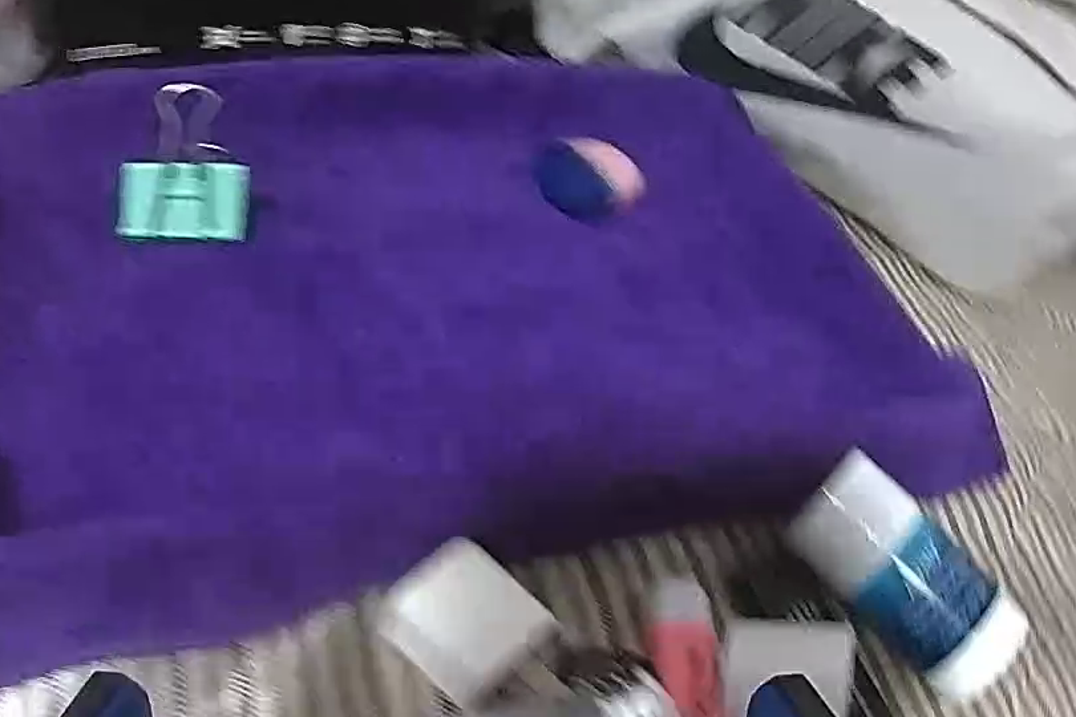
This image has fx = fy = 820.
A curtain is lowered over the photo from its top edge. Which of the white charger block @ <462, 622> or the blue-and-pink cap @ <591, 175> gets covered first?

The blue-and-pink cap

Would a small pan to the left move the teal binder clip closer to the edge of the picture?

No

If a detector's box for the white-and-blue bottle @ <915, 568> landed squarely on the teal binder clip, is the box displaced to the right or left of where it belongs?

Left

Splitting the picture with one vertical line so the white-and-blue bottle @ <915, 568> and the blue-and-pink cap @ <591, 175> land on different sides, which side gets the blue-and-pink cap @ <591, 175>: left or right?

Left

